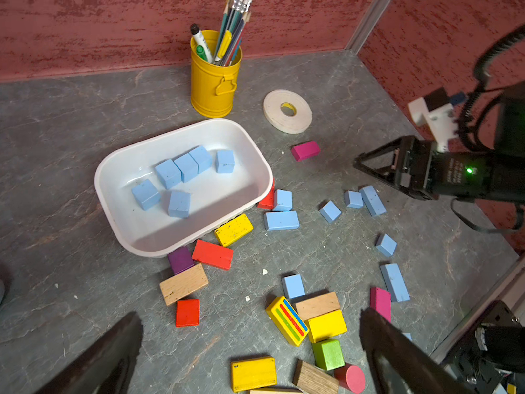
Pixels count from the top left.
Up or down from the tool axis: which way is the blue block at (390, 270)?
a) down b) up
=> a
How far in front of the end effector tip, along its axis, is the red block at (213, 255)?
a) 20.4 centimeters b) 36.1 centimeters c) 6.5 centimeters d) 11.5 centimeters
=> a
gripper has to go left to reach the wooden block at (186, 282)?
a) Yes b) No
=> a
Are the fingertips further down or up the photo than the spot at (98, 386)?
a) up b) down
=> a
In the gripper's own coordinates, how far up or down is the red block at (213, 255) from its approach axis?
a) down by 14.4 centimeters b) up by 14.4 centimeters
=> a
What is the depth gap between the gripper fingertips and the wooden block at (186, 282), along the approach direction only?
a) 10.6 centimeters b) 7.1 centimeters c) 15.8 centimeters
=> c
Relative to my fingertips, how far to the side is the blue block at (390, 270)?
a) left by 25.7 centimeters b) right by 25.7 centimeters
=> b
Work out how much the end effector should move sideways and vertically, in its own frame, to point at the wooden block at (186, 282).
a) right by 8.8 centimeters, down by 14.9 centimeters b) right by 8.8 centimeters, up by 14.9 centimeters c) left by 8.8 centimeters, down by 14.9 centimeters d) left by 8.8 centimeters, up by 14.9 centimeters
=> c
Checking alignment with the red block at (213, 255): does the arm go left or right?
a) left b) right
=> a
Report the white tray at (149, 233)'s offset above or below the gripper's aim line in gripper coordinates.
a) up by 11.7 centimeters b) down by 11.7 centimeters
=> b
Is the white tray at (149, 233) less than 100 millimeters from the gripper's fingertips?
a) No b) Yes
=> a
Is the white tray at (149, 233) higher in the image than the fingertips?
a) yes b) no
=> a
